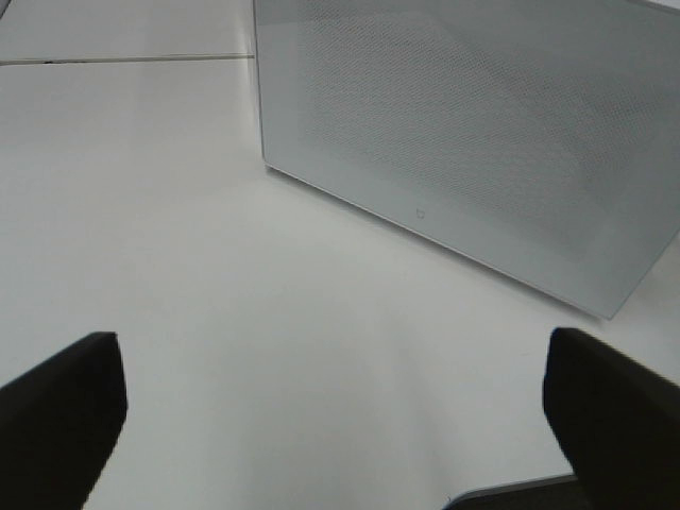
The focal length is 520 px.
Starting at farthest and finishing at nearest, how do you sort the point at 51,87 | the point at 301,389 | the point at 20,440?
the point at 51,87 > the point at 301,389 > the point at 20,440

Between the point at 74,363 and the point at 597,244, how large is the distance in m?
0.35

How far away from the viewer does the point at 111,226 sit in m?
0.49

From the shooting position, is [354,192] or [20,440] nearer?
[20,440]

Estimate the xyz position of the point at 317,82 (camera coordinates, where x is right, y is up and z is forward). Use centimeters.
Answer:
(-1.6, 11.4, 40.1)

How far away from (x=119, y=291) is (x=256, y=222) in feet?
0.43

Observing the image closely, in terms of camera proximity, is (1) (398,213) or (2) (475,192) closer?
(2) (475,192)

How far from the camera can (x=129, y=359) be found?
0.40m

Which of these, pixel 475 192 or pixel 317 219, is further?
pixel 317 219

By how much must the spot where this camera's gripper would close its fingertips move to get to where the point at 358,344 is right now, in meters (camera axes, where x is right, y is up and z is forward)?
(0.016, -0.057, 0.291)

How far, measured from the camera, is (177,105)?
0.61m

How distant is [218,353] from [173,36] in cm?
49.4

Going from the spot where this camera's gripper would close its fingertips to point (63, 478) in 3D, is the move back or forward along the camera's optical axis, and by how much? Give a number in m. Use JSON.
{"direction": "back", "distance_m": 0.025}

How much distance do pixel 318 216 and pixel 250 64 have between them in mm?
282

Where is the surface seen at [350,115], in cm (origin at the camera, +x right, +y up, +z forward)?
(1.0, 9.1, 41.1)

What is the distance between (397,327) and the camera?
423mm

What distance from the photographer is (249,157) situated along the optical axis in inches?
21.91

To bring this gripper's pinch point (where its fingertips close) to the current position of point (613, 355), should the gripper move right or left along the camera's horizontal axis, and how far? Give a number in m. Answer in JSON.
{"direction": "right", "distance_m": 0.054}

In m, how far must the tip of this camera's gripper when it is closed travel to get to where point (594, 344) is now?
0.06

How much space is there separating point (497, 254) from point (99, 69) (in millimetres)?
532

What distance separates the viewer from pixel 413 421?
1.223ft

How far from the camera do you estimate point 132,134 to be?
57.6cm

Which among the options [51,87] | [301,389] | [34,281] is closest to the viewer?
[301,389]

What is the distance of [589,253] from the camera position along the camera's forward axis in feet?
1.23

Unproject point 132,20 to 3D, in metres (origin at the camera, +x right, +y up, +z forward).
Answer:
(-0.289, 0.296, 0.743)

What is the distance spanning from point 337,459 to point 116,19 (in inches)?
26.46

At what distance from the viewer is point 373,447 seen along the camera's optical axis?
36.0 cm
